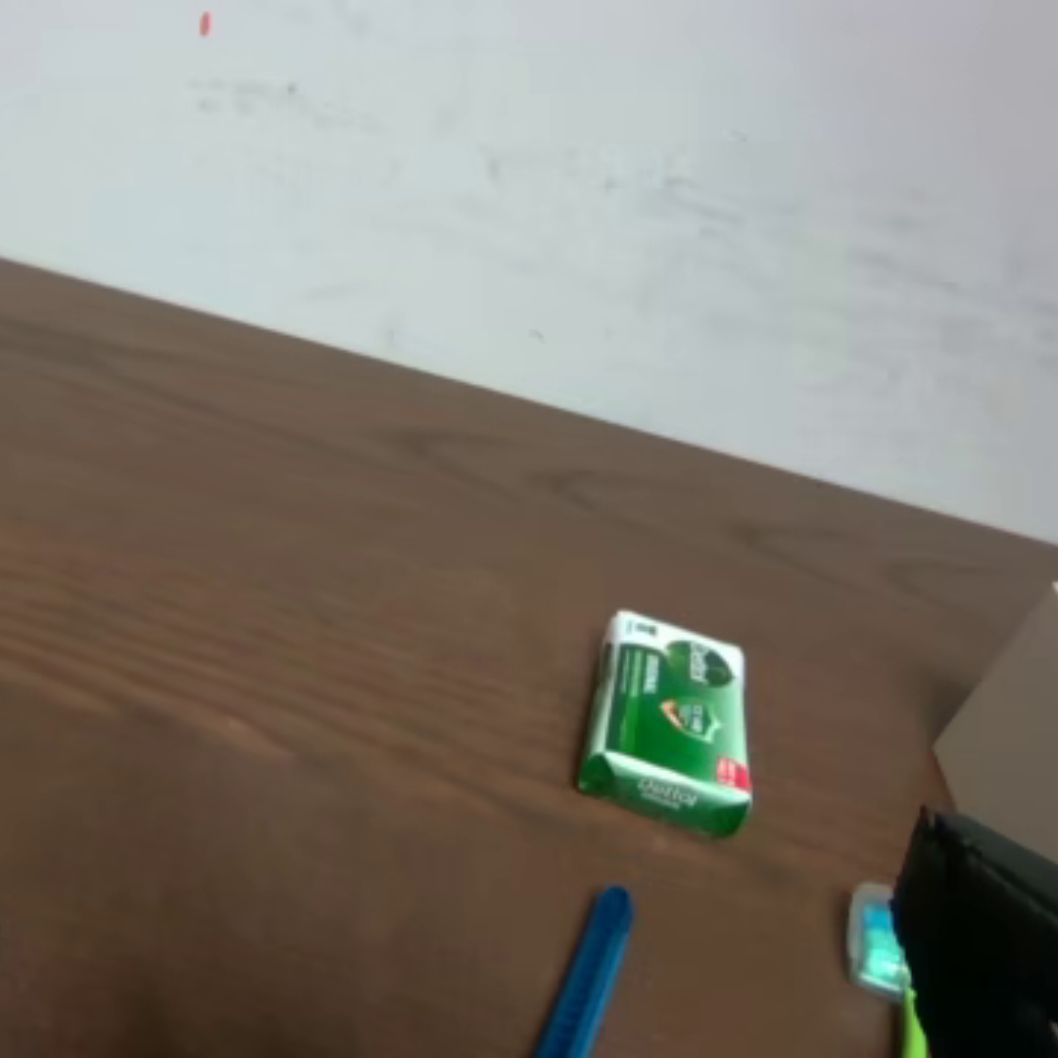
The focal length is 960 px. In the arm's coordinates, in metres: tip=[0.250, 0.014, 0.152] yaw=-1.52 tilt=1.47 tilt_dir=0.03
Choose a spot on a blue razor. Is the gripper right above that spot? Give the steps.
Blue razor: at (586, 985)
Going straight down, the gripper lands: below the picture
Error right in the picture ~ 0.090 m
Error up in the picture ~ 0.100 m
Picture right, in the arm's axes = (cos(yaw), sin(yaw)) = (cos(-1.52), sin(-1.52)) = (0.051, -0.999)
Picture up, in the arm's axes = (-sin(yaw), cos(yaw)) = (0.999, 0.051)
Move = error right * picture right + error up * picture up = 0.090 * (0.051, -0.999) + 0.100 * (0.999, 0.051) = (0.104, -0.085) m
Goal = tip + move = (0.250, 0.014) + (0.104, -0.085) = (0.354, -0.071) m
Length of the move = sqrt(0.104**2 + (-0.085)**2) = 0.134 m
Lined up (within 0.02 m)? 0.134 >= 0.02, so no
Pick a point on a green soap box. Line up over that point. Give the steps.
Green soap box: at (671, 721)
Going straight down, the gripper lands: below the picture
Error right in the picture ~ 0.127 m
Error up in the picture ~ 0.193 m
Picture right, in the arm's axes = (cos(yaw), sin(yaw)) = (cos(-1.52), sin(-1.52)) = (0.051, -0.999)
Picture up, in the arm's axes = (-sin(yaw), cos(yaw)) = (0.999, 0.051)
Move = error right * picture right + error up * picture up = 0.127 * (0.051, -0.999) + 0.193 * (0.999, 0.051) = (0.199, -0.117) m
Goal = tip + move = (0.250, 0.014) + (0.199, -0.117) = (0.449, -0.103) m
Length of the move = sqrt(0.199**2 + (-0.117)**2) = 0.231 m
Already lined up (within 0.02 m)? 0.231 >= 0.02, so no
